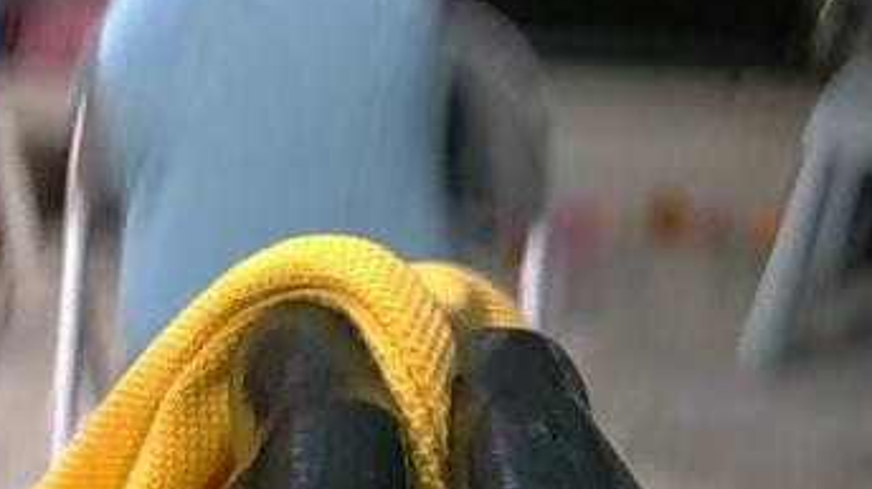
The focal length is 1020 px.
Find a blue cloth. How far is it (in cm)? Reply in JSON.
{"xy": [275, 62], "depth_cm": 86.8}
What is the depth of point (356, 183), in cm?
86.5
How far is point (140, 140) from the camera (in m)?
0.890
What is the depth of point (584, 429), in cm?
7.2
